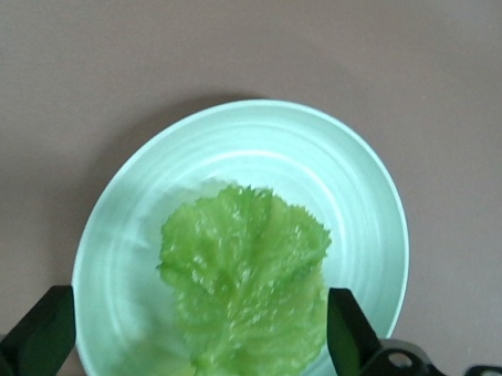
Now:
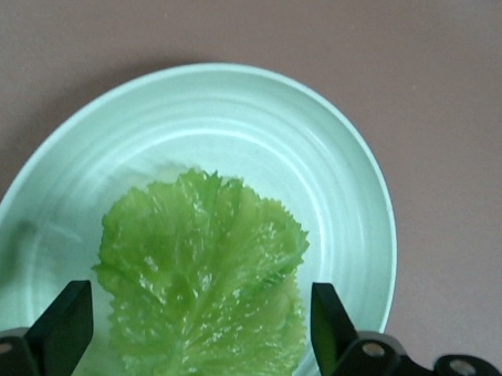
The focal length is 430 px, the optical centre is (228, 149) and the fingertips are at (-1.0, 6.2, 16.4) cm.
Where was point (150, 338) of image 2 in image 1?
[203, 321]
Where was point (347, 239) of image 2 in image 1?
[365, 235]
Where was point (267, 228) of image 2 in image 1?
[293, 230]
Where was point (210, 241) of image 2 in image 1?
[247, 242]
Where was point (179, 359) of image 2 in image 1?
[227, 337]
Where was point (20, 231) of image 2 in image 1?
[100, 241]
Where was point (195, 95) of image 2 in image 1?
[230, 125]
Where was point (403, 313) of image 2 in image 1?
[419, 296]
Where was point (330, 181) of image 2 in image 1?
[347, 187]
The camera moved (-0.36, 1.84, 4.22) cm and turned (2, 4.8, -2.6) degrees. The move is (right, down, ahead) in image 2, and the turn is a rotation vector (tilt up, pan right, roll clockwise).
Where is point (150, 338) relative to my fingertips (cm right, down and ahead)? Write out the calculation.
In image 1: (203, 321)
Lens distortion: small
Without the rotation = (203, 321) rotated by (-2, -4.8, 2.6) degrees = (158, 338)
Disparity in x = 158 - 150 = 8 px, too small to triangulate
Depth ~ 17.9 cm
Right of the camera = (x - centre x) * depth / focal length = (150 - 228) * 17.9 / 430 = -3.2 cm
Down from the camera = (y - centre y) * depth / focal length = (338 - 149) * 17.9 / 430 = 7.9 cm
Offset = (right, down, depth) - fingertips = (-3.2, 7.9, 17.9) - (-1.0, 6.2, 16.4) = (-2.2, 1.7, 1.5) cm
Between the fingers? maybe
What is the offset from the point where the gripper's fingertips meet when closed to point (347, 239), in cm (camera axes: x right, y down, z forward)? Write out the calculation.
In image 1: (365, 235)
Lens distortion: small
Without the rotation = (365, 235) rotated by (-2, -4.8, 2.6) degrees = (323, 254)
Disparity in x = 323 - 347 = -24 px
Pixels from centre = 323 - 228 = 95 px
Depth = (focal length * move right - pixels from centre * move ahead) / disparity = (430 * (-0.36) - 95 * 4.22) / (-24) = (-154.8 - 400.9) / (-24) = -555.7 / (-24) = 23.2 cm
Right of the camera = (x - centre x) * depth / focal length = (347 - 228) * 23.2 / 430 = 6.4 cm
Down from the camera = (y - centre y) * depth / focal length = (239 - 149) * 23.2 / 430 = 4.9 cm
Offset = (right, down, depth) - fingertips = (6.4, 4.9, 23.2) - (-1.0, 6.2, 16.4) = (7.4, -1.3, 6.8) cm
Between the fingers? no
